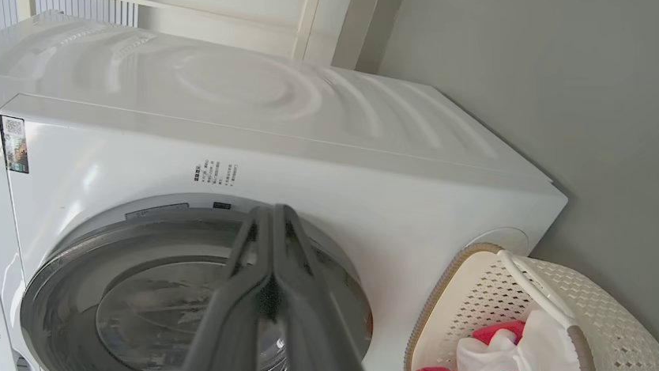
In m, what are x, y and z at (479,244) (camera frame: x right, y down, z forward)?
(0.187, 0.076, 0.539)

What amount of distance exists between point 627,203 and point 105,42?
809mm

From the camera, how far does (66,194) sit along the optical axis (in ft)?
1.348

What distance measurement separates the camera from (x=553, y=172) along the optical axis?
67.7 centimetres

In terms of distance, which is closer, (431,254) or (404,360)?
(431,254)

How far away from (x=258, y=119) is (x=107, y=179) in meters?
0.212

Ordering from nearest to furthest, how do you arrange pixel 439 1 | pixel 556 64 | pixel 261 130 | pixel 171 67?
pixel 261 130, pixel 171 67, pixel 556 64, pixel 439 1

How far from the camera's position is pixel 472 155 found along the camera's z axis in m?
0.623

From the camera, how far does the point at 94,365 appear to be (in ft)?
1.727

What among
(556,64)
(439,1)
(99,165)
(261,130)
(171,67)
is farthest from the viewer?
(439,1)

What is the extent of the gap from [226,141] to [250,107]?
0.399 feet

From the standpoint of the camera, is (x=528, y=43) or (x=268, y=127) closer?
(x=268, y=127)

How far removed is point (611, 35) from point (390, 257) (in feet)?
1.461

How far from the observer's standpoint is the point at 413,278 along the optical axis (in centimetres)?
56.5

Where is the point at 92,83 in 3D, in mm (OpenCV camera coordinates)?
(-311, -135, 467)

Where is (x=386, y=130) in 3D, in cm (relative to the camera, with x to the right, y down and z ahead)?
(8.5, -8.6, 63.4)

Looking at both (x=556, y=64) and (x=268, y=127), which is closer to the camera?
(x=268, y=127)

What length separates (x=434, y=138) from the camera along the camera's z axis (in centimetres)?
65.7

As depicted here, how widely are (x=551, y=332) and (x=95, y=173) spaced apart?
22.24 inches

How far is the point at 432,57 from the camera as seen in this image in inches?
42.79

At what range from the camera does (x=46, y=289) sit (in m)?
0.411

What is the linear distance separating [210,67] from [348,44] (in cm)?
81.1

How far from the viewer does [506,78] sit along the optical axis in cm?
80.8
